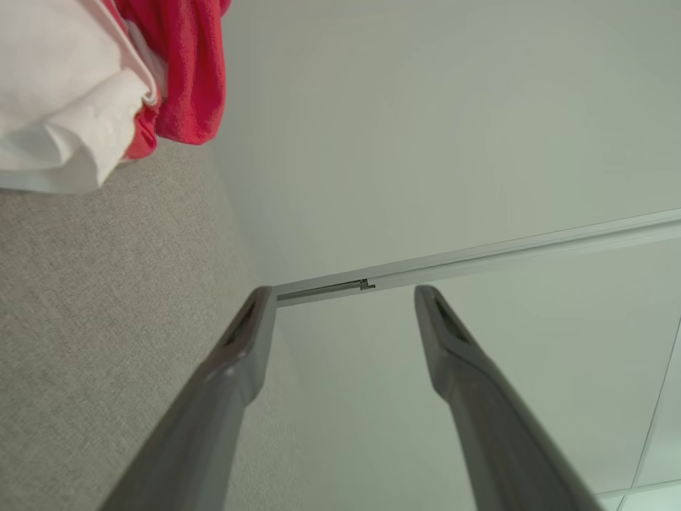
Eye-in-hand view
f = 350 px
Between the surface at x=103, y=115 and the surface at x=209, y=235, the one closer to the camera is the surface at x=103, y=115.
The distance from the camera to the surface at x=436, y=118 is 50.3 cm.
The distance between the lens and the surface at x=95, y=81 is 12.7 cm.
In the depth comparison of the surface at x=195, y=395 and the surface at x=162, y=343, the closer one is the surface at x=195, y=395.
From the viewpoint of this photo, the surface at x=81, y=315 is 17.3 cm away.
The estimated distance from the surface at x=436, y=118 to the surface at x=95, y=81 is 45.9 cm.
